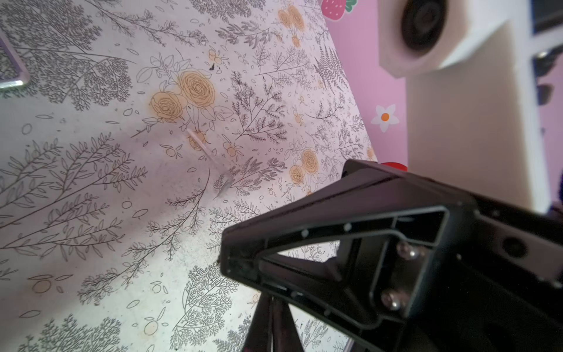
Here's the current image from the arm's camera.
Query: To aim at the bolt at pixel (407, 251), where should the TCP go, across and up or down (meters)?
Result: right: 0.050 m, then up: 0.035 m
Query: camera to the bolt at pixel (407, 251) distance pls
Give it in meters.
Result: 0.073 m
